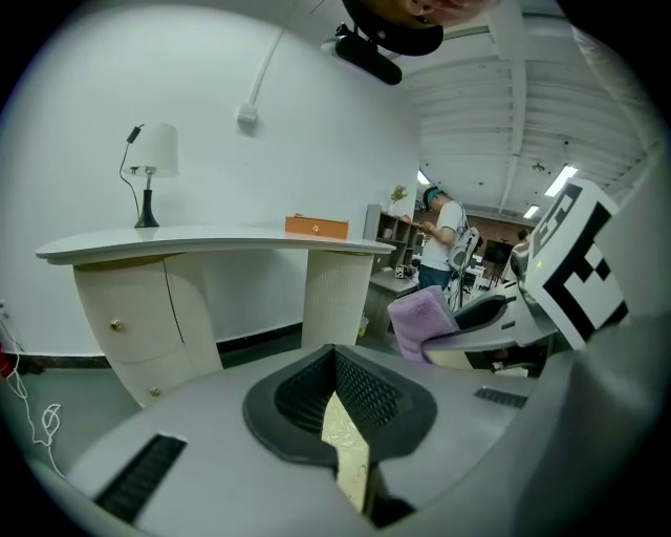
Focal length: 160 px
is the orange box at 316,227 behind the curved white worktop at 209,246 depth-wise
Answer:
Yes.
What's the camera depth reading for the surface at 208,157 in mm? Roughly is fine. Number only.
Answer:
535
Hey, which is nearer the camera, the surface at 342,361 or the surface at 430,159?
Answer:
surface at 342,361
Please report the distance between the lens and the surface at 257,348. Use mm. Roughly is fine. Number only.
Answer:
915
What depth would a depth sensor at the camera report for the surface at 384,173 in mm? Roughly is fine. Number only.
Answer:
1319
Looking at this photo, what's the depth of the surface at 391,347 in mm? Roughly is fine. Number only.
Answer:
1126
